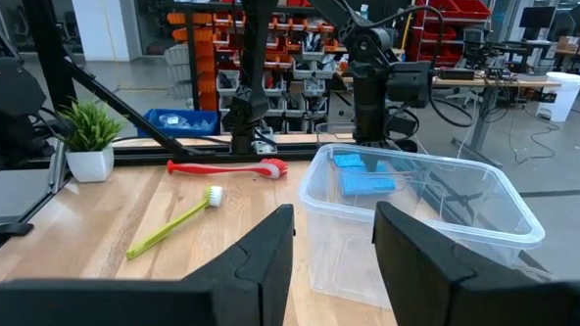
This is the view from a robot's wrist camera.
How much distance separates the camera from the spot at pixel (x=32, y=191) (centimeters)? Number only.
63.5

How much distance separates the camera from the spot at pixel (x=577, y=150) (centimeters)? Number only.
317.0

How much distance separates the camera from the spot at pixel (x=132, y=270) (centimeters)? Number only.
44.6

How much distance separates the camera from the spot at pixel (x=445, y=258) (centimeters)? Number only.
6.5

